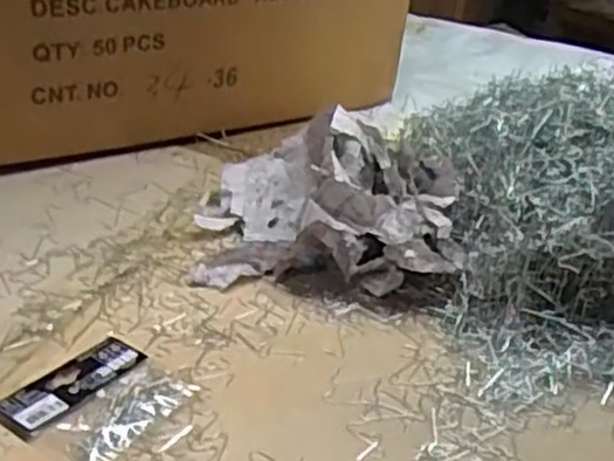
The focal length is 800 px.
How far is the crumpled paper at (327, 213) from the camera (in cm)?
67.6
